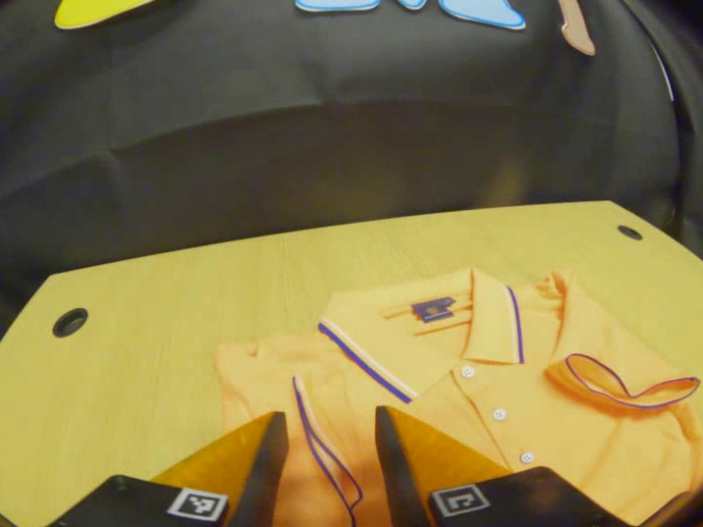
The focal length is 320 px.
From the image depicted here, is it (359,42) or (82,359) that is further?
(359,42)

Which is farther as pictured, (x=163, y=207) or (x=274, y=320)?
(x=163, y=207)

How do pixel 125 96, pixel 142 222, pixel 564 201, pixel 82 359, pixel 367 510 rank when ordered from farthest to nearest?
pixel 564 201 > pixel 142 222 > pixel 125 96 > pixel 82 359 > pixel 367 510

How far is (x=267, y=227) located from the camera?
432mm

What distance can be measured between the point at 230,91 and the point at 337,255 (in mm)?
272

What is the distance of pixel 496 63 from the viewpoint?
0.337 m

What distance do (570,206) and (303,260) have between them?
1.642 feet

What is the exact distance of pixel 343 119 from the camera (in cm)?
36.5

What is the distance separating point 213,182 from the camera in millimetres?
379

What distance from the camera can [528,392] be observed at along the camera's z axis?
0.176 metres

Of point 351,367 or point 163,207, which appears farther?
point 163,207

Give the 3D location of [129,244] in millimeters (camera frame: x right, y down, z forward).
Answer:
(-343, -37, 399)

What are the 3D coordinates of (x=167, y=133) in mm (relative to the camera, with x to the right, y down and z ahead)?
(-236, -197, 327)

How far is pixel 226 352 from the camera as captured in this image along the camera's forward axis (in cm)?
21.6

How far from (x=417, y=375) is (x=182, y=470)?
0.533 feet

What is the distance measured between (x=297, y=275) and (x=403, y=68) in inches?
12.86

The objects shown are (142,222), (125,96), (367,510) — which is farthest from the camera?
(142,222)

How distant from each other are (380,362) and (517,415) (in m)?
0.107

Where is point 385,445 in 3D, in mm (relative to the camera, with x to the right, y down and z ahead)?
(16, 87, 112)

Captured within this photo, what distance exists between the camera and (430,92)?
0.359 metres

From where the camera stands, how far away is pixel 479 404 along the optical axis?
0.569 ft

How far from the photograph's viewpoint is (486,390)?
0.599 feet

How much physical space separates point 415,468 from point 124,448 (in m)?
0.195
